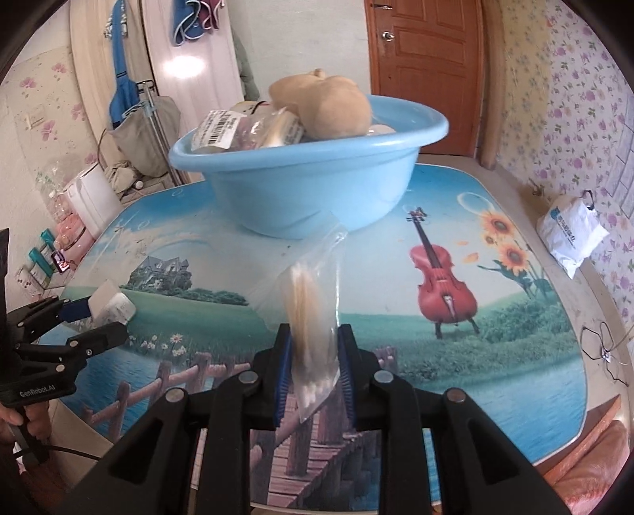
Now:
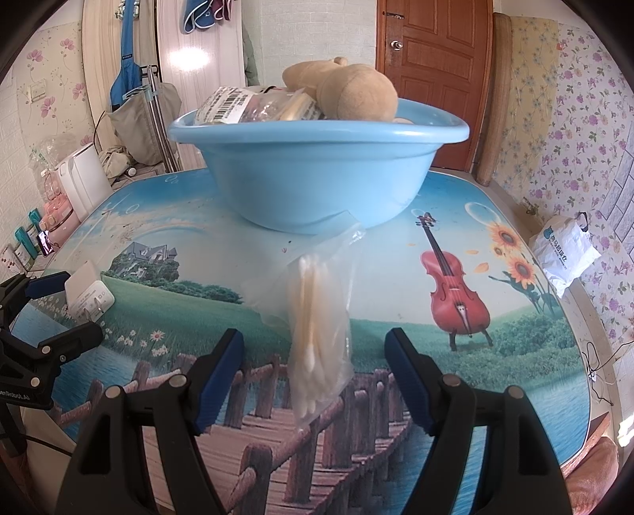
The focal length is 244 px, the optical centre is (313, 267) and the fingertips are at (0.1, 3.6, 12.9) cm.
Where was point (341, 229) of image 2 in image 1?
[327, 233]
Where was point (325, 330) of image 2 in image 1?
[316, 329]
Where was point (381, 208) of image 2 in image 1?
[369, 208]
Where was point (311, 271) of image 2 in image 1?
[301, 278]
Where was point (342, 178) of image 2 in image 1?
[327, 187]
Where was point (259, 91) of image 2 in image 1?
[248, 110]
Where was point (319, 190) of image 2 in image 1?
[308, 200]
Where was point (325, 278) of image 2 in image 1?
[314, 283]
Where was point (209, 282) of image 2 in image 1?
[218, 288]
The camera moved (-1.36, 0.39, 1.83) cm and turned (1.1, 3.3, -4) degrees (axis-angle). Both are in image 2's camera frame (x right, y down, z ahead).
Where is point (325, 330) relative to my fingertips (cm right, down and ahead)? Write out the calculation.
Same point in image 1: (316, 329)
Lens distortion: small
Corrected for the turn = (316, 329) rotated by (-1.1, -3.3, 4) degrees = (297, 334)
Disparity in x = 297 - 325 = -28 px
Pixels from centre = 297 - 313 = -16 px
Depth = (focal length × move right - pixels from centre × move ahead) / disparity = (244 × (-1.36) - (-16) × 1.83) / (-28) = (-331.84 - (-29.28)) / (-28) = -302.56 / (-28) = 10.8 cm
Right of the camera = (x - centre x) × depth / focal length = (325 - 313) × 10.8 / 244 = 0.5 cm
Down from the camera = (y - centre y) × depth / focal length = (330 - 267) × 10.8 / 244 = 2.8 cm
Offset = (right, down, depth) - fingertips = (0.5, 2.8, 10.8) - (0.1, 3.6, 12.9) = (0.4, -0.8, -2.1) cm
Between the fingers? maybe
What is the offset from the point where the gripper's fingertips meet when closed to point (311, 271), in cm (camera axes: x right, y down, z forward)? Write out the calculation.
Same point in image 1: (301, 278)
Lens distortion: small
Corrected for the turn = (301, 278) rotated by (-1.1, -3.3, 4) degrees = (286, 281)
Disparity in x = 286 - 311 = -25 px
Pixels from centre = 286 - 313 = -27 px
Depth = (focal length × move right - pixels from centre × move ahead) / disparity = (244 × (-1.36) - (-27) × 1.83) / (-25) = (-331.84 - (-49.41)) / (-25) = -282.43 / (-25) = 11.3 cm
Right of the camera = (x - centre x) × depth / focal length = (311 - 313) × 11.3 / 244 = -0.1 cm
Down from the camera = (y - centre y) × depth / focal length = (271 - 267) × 11.3 / 244 = 0.2 cm
Offset = (right, down, depth) - fingertips = (-0.1, 0.2, 11.3) - (0.1, 3.6, 12.9) = (-0.2, -3.4, -1.6) cm
Between the fingers? no
